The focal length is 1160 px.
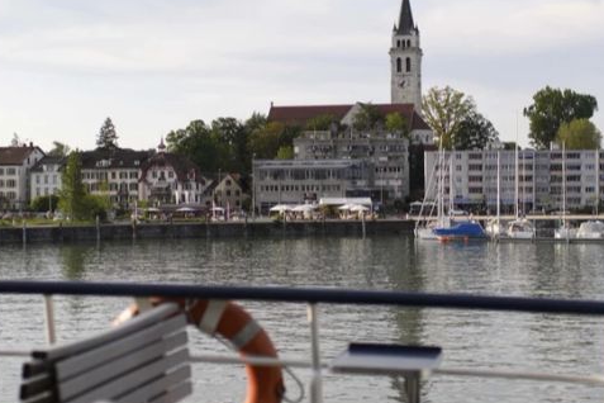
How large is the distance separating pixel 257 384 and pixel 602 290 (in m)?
48.5

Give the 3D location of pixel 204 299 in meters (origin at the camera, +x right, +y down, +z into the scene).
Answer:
(-0.32, 0.32, 3.82)

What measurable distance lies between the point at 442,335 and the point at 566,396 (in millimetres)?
9892

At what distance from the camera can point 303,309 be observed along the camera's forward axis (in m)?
40.0

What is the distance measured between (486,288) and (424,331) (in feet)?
63.0

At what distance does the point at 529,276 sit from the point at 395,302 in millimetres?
55400

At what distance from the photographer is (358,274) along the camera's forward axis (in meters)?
60.1

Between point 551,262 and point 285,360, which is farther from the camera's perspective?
point 551,262

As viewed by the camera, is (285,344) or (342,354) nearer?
(342,354)

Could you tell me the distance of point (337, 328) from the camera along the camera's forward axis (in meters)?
32.4

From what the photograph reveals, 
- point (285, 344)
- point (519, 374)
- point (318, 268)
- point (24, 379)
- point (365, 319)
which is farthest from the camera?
point (318, 268)

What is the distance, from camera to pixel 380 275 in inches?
2351

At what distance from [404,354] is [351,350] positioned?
177mm

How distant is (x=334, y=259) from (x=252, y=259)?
5217 millimetres

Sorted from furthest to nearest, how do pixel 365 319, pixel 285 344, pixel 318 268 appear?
pixel 318 268, pixel 365 319, pixel 285 344

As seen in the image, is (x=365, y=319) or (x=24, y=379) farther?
(x=365, y=319)

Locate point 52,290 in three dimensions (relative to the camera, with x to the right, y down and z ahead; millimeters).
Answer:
(-820, 293, 3793)

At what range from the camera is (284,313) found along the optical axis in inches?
1485

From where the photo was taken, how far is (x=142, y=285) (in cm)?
387

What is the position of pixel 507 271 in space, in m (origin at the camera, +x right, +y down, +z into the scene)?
(10.88, 3.74, 61.98)

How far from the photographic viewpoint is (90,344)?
283 centimetres

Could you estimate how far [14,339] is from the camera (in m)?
32.8

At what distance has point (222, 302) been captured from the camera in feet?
12.7
